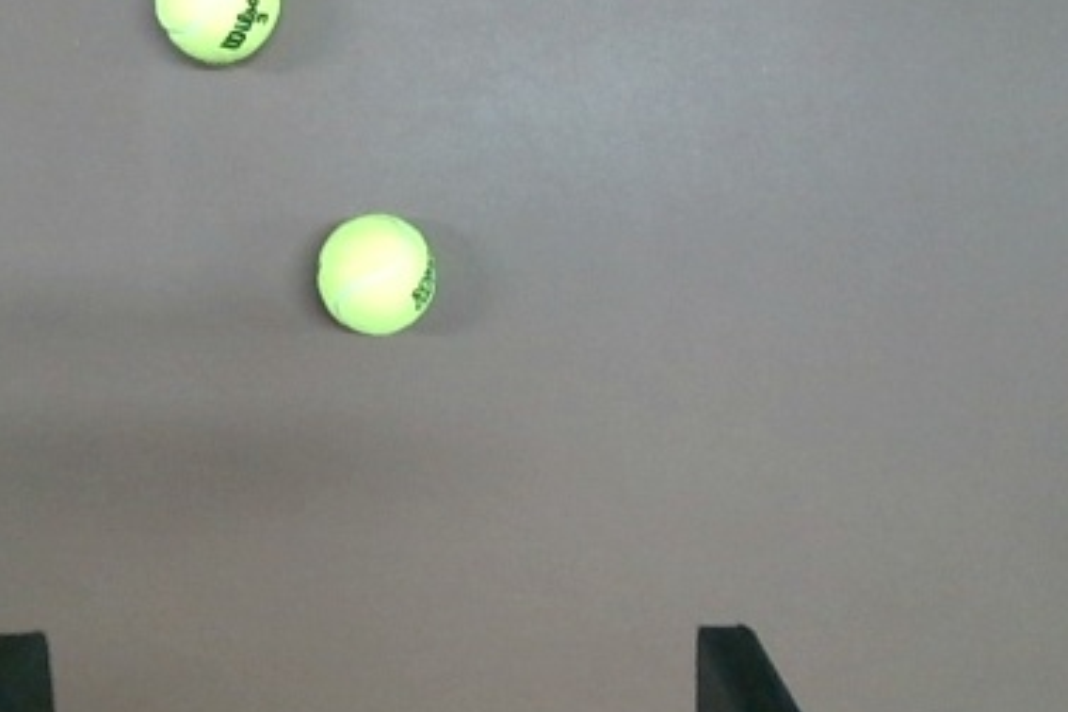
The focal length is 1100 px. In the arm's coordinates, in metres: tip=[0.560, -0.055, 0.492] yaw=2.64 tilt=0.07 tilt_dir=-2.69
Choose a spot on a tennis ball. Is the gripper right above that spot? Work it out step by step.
Tennis ball: pixel (374, 275)
Where the gripper would land: (390, 309)
Error right in the picture ≈ -0.008 m
Error up in the picture ≈ 0.019 m
Picture right, in the arm's axes = (cos(yaw), sin(yaw)) = (cos(2.64), sin(2.64)) = (-0.877, 0.481)
Picture up, in the arm's axes = (-sin(yaw), cos(yaw)) = (-0.481, -0.877)
Move = error right × picture right + error up × picture up = -0.008 × (-0.877, 0.481) + 0.019 × (-0.481, -0.877) = (-0.002, -0.021) m
Target = tip + move = (0.560, -0.055) + (-0.002, -0.021) = (0.558, -0.076) m
Length of the move = √((-0.002)² + (-0.021)²) = 0.021 m
Lined up (within 0.02 m)? 0.021 ≥ 0.02, so no
